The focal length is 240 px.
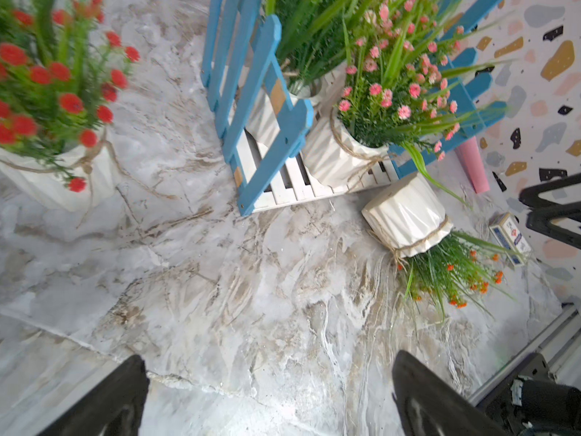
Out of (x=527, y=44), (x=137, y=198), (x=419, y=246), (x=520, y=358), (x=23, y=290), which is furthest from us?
(x=527, y=44)

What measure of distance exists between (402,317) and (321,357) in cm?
14.6

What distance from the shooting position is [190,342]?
23.4 cm

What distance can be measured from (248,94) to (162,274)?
189mm

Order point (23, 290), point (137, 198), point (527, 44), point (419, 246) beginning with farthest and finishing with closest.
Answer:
point (527, 44) > point (419, 246) > point (137, 198) > point (23, 290)

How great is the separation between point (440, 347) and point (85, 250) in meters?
0.475

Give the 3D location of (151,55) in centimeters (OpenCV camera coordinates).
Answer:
(-18.7, -20.3, 31.8)

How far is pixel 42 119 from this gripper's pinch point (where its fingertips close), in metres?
0.175

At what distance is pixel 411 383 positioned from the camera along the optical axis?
3.33 inches

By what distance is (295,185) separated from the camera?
1.096ft

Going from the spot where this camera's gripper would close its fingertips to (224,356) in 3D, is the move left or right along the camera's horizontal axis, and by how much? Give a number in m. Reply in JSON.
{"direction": "left", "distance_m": 0.060}

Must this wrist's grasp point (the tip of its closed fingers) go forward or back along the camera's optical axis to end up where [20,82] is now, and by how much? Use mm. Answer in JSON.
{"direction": "forward", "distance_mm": 23}

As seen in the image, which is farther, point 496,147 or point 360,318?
point 496,147

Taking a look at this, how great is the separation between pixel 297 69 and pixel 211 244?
0.197 m

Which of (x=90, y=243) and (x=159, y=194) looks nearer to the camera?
(x=90, y=243)

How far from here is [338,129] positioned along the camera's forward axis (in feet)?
0.944

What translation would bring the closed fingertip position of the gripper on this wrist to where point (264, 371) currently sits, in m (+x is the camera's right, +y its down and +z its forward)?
(-0.020, 0.101, 0.163)

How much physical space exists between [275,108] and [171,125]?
166 millimetres

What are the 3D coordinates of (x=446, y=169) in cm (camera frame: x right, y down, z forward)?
(32.1, -9.3, 54.1)

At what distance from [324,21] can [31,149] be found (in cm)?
22.1

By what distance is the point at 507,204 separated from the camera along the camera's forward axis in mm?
608

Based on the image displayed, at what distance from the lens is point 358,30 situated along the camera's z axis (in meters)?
0.221

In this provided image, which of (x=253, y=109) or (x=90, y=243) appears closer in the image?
(x=90, y=243)

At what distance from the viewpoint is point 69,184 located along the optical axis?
13.8 cm

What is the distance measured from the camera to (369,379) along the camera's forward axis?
30.9 centimetres

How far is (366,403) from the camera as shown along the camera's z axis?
0.298 meters

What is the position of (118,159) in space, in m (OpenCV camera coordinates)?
(-0.192, -0.061, 0.258)
